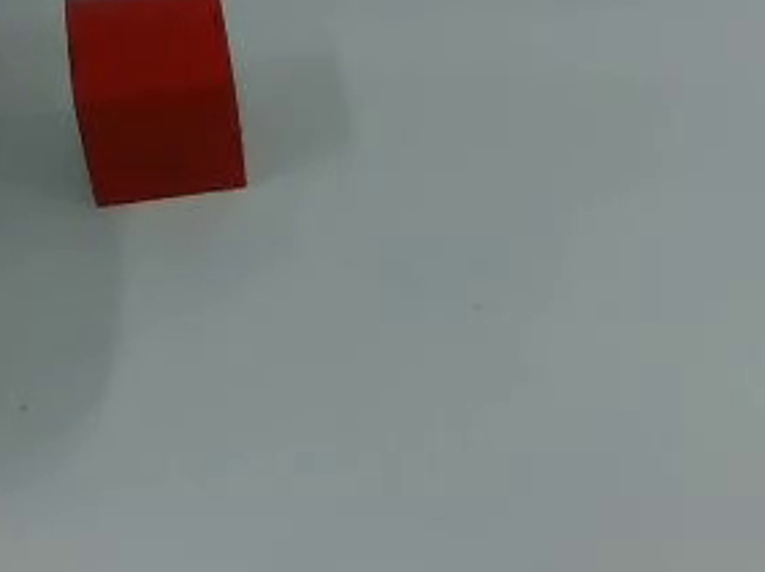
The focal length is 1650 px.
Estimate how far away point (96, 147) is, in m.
0.51
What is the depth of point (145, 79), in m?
0.49
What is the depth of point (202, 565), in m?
0.44
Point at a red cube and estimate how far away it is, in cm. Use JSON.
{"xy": [153, 90], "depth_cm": 49.3}
